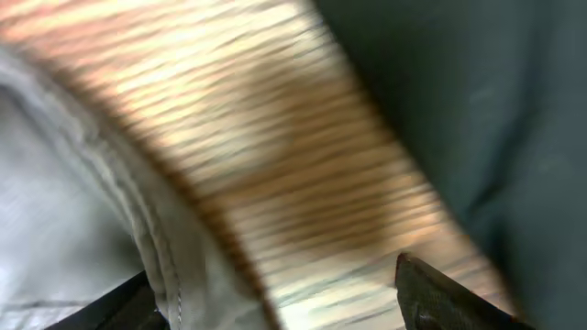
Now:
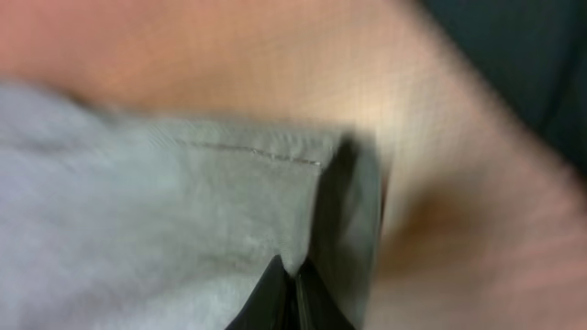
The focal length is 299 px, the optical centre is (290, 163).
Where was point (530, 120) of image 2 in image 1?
[447, 187]
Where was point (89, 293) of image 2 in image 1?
out of view
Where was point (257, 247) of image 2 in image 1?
out of view
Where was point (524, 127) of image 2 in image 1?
[439, 194]
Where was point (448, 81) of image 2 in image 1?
[352, 127]
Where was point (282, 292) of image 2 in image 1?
on the gripper
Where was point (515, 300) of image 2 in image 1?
out of view
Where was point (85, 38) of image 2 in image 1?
out of view
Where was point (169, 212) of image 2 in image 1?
out of view
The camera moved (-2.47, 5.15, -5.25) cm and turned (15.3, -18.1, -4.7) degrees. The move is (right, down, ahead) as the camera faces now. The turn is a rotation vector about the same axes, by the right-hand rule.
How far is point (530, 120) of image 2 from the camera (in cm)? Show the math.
Same point in image 1: (447, 187)
Lens distortion: small
With the camera's turn undone = (447, 187) rotated by (-15.3, 18.1, 4.7) degrees = (611, 314)
Parallax in y = 314 - 120 = 194 px
Pixels from centre = 314 - 163 = 151 px
Depth = (focal length · move down - pixels from centre · move ahead) / parallax = (299 · 5.15 - 151 · (-5.25)) / 194 = (1539.85 - (-792.75)) / 194 = 2332.6 / 194 = 12.0 cm
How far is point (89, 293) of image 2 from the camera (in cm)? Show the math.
Same point in image 1: out of view, so can't triangulate
Depth by eye ≈ 19.4 cm
